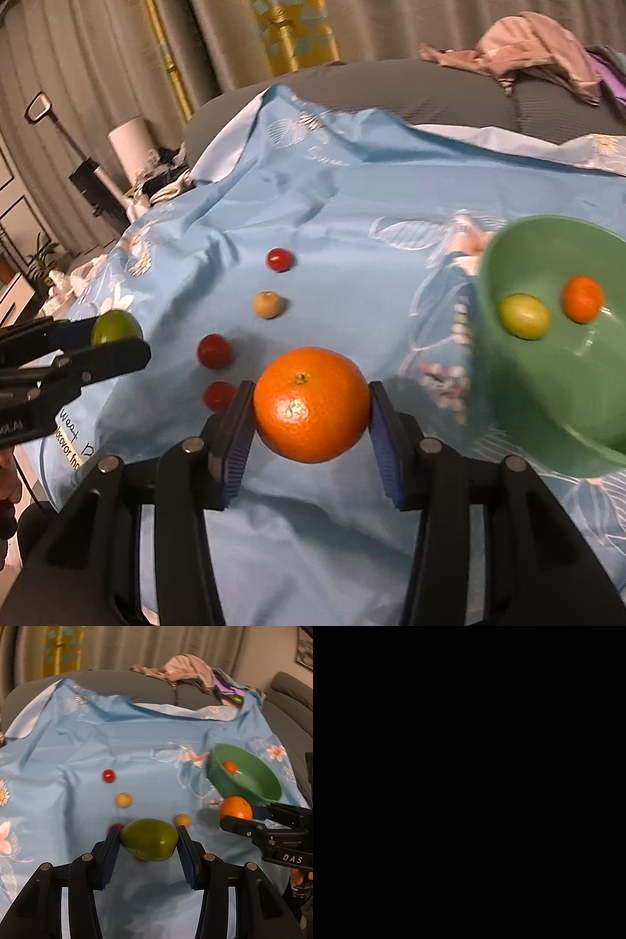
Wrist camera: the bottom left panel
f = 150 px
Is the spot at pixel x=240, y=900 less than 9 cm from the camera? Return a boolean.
True
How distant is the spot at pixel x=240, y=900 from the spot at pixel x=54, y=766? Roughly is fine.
32 cm
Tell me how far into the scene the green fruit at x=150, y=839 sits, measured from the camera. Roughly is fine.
10 cm
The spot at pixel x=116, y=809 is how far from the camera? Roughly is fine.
25 cm
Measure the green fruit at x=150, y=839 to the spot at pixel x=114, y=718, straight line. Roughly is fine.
51 cm
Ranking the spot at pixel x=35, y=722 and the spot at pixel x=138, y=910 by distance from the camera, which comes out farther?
The spot at pixel x=35, y=722
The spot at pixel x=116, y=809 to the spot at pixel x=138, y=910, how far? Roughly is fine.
17 cm
